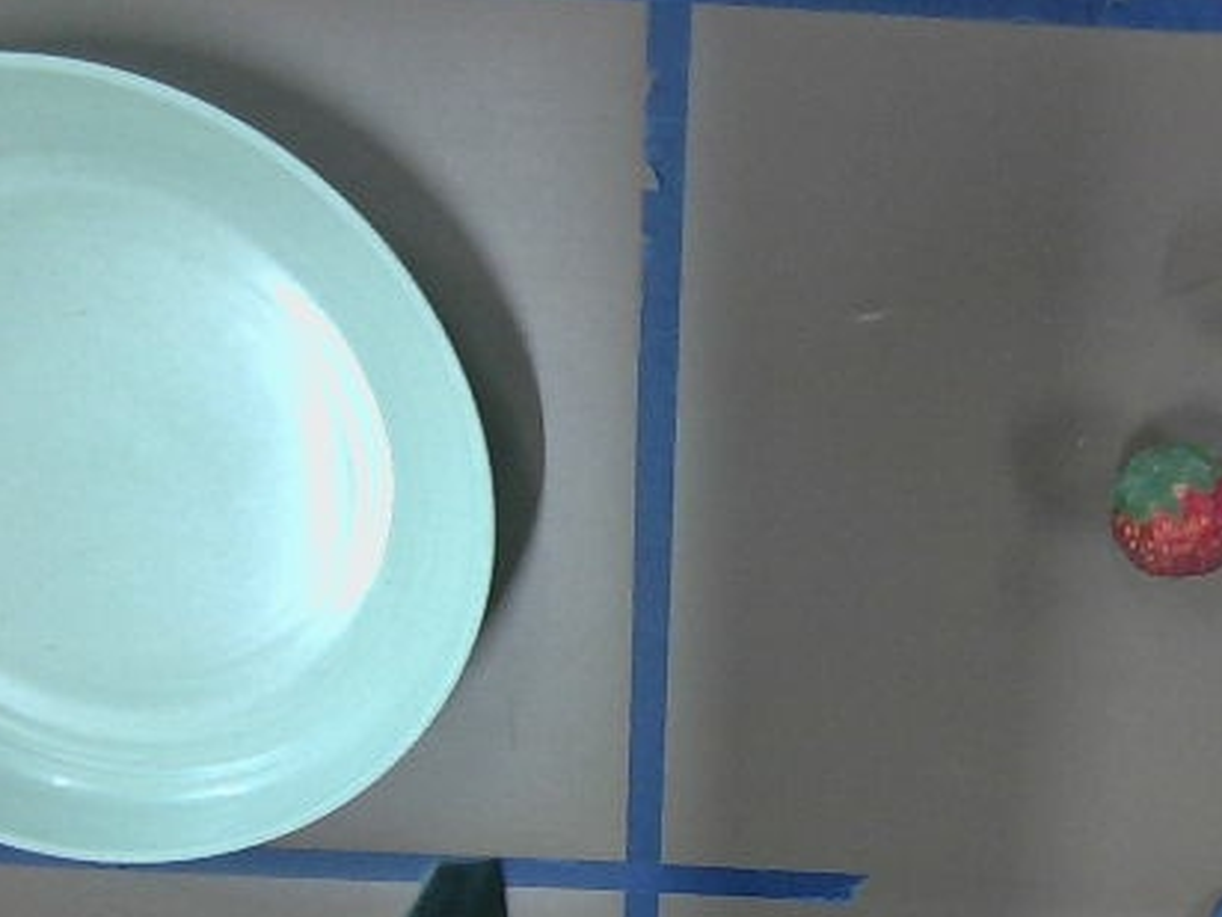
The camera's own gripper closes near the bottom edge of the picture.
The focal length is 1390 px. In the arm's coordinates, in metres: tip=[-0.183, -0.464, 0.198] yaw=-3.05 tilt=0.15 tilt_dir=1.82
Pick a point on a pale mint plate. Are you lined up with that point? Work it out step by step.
Pale mint plate: at (176, 503)
Spot straight below the gripper: (862, 433)
Error right in the picture ≈ -0.170 m
Error up in the picture ≈ -0.012 m
Picture right, in the arm's axes = (cos(yaw), sin(yaw)) = (cos(-3.05), sin(-3.05)) = (-0.996, -0.091)
Picture up, in the arm's axes = (-sin(yaw), cos(yaw)) = (0.091, -0.996)
Move = error right · picture right + error up · picture up = -0.170 · (-0.996, -0.091) + (-0.012) · (0.091, -0.996) = (0.168, 0.027) m
Target = tip + move = (-0.183, -0.464) + (0.168, 0.027) = (-0.015, -0.437) m
Distance to move = √(0.168² + 0.027²) = 0.170 m
Lined up (within 0.02 m)? 0.170 ≥ 0.02, so no
